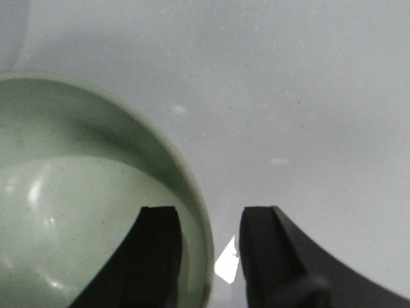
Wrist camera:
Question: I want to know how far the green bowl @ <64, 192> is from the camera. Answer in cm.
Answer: About 16.6 cm from the camera.

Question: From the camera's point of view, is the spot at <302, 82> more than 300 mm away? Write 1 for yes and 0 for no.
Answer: 0

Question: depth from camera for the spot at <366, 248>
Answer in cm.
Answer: 15.9 cm.

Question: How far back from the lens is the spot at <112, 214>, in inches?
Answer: Approximately 6.5 in.

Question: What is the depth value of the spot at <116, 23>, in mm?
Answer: Its depth is about 167 mm.

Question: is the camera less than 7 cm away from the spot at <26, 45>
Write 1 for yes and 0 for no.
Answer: 0

